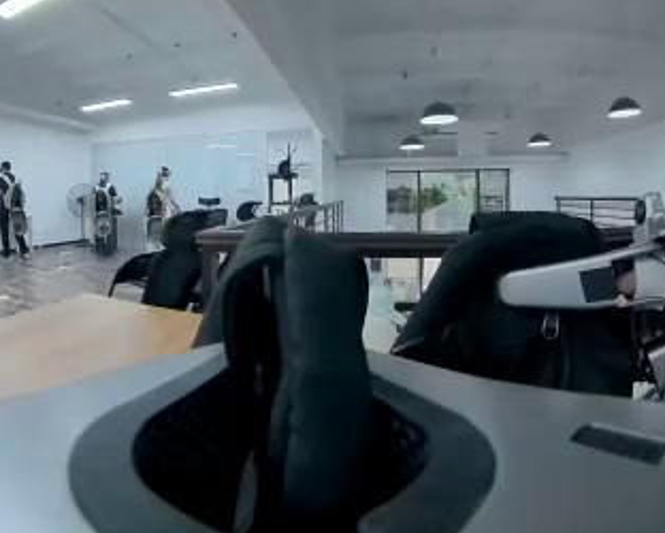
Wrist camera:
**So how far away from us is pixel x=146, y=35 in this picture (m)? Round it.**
3.5m

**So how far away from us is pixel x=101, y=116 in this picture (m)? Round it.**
5.0m

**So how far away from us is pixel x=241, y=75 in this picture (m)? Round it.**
5.2m

